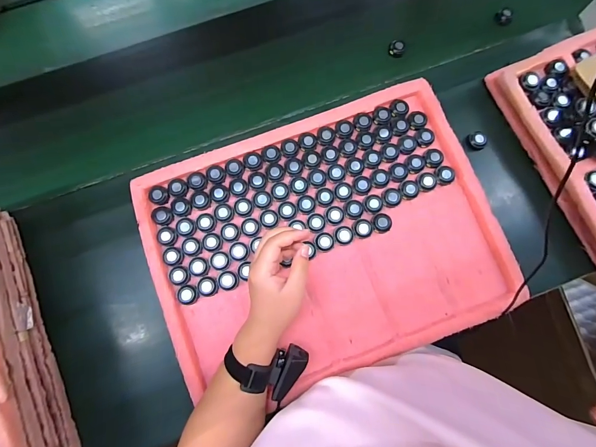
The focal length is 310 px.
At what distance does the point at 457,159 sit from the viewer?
0.490m

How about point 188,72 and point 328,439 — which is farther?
point 188,72

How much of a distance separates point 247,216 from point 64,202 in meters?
0.297

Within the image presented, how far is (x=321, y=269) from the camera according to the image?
472mm

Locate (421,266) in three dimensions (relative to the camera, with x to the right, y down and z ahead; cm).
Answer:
(18.8, 6.6, 47.8)

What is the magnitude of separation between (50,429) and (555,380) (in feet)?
2.889

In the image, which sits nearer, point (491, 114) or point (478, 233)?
point (478, 233)

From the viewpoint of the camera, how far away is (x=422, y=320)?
1.509 ft

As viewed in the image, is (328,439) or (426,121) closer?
(328,439)

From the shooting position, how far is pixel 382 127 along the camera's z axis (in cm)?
50.4

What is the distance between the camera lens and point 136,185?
1.571ft

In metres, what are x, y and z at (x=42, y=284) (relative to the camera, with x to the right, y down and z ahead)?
(-0.392, 0.093, 0.483)

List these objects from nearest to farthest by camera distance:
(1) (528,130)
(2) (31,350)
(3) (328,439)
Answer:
(3) (328,439) → (2) (31,350) → (1) (528,130)

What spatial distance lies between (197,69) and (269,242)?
1.508 ft

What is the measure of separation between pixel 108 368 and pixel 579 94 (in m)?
0.840

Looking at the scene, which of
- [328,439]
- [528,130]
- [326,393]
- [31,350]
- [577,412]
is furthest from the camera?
[577,412]

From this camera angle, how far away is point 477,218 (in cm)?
48.0

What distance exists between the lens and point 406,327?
457 mm

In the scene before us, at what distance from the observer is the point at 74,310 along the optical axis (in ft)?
1.618

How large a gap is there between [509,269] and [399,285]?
15.9cm

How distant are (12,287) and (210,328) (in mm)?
268

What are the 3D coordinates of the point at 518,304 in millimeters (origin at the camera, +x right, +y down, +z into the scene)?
(323, 118, 462)

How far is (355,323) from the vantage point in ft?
1.507
